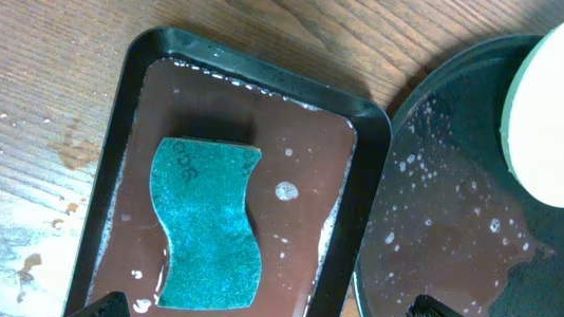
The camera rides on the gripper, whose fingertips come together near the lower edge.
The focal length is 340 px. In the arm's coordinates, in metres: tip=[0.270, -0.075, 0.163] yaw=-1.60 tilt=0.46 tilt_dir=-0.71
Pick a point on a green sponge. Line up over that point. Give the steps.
Green sponge: at (206, 224)
Going straight down, the gripper lands at: (203, 220)
Gap right in the image ≈ 0.002 m
Gap up in the image ≈ -0.003 m
Image right, in the arm's axes = (cos(yaw), sin(yaw)) = (cos(-1.60), sin(-1.60)) = (-0.029, -1.000)
Image up, in the arm's axes = (-sin(yaw), cos(yaw)) = (1.000, -0.029)
Move = gap right · image right + gap up · image up = 0.002 · (-0.029, -1.000) + (-0.003) · (1.000, -0.029) = (-0.003, -0.002) m
New position = tip + move = (0.270, -0.075) + (-0.003, -0.002) = (0.267, -0.077) m
Distance to move = √((-0.003)² + (-0.002)²) = 0.004 m
Lined up to begin with (within 0.02 m)? 0.004 < 0.02, so yes
